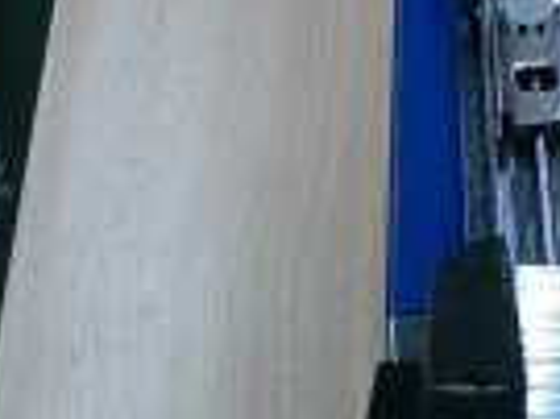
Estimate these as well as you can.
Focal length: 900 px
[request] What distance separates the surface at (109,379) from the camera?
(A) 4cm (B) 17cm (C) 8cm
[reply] (B) 17cm
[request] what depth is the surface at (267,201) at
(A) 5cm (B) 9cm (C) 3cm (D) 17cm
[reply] (D) 17cm
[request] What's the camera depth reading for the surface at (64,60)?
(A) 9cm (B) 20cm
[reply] (B) 20cm
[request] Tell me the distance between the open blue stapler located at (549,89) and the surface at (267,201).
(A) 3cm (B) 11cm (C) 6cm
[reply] (C) 6cm
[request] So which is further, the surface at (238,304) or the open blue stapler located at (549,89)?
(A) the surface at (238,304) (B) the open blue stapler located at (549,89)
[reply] (A) the surface at (238,304)
